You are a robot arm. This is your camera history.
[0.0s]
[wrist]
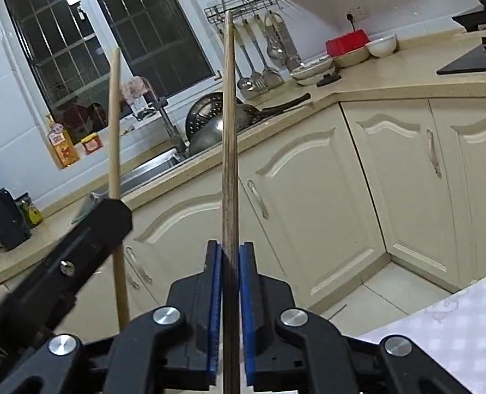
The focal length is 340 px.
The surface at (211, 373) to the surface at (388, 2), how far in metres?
About 1.60 m.
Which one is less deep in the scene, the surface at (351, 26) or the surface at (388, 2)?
The surface at (388, 2) is closer to the camera.
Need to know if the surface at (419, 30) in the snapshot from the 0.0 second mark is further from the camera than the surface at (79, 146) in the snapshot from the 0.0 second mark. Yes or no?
no
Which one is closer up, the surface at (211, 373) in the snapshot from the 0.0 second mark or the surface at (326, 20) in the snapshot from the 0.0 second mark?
The surface at (211, 373) in the snapshot from the 0.0 second mark is nearer the lens.
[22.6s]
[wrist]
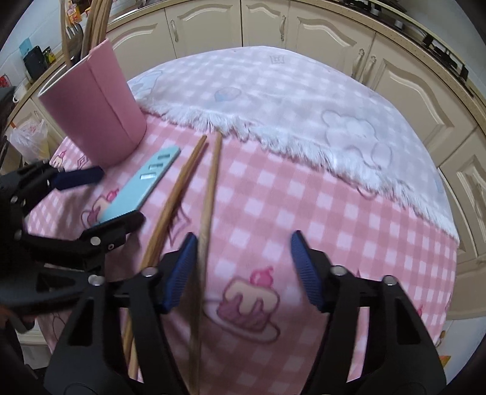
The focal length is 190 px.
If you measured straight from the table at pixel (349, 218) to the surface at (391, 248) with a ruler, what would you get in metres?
The distance is about 0.05 m.
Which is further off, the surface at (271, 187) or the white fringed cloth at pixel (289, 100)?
The white fringed cloth at pixel (289, 100), I'd say.
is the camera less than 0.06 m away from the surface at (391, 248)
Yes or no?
no
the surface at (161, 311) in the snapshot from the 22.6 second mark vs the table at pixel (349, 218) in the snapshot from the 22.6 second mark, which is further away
Probably the table at pixel (349, 218) in the snapshot from the 22.6 second mark.
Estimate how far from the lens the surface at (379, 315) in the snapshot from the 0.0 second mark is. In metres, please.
It's roughly 1.13 m from the lens.
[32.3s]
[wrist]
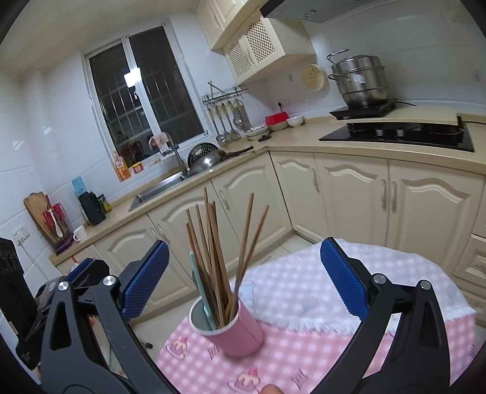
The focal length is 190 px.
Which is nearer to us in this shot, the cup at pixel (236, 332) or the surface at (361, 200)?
The cup at pixel (236, 332) is closer to the camera.
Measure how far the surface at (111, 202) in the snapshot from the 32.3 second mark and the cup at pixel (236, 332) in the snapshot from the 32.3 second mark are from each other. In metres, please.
~1.58 m
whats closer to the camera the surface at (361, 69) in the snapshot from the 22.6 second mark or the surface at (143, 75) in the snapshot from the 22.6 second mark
The surface at (143, 75) in the snapshot from the 22.6 second mark, I think.
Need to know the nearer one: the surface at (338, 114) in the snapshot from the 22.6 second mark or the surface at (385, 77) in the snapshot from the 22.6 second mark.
The surface at (338, 114) in the snapshot from the 22.6 second mark sits closer.
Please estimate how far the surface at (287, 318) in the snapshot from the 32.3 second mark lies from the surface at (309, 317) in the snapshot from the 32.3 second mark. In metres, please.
~0.04 m
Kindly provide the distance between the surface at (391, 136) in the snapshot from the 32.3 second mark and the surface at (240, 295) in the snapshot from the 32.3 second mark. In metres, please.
Close to 0.75 m.
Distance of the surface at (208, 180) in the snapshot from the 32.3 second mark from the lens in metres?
Approximately 1.10 m.
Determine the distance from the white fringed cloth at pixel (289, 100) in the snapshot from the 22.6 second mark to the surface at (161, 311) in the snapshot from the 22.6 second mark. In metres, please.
Close to 0.21 m.
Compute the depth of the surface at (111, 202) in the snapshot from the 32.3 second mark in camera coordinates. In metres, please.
About 1.32 m.
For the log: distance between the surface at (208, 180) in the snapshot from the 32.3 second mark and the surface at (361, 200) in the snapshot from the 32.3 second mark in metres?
They're about 0.83 m apart.
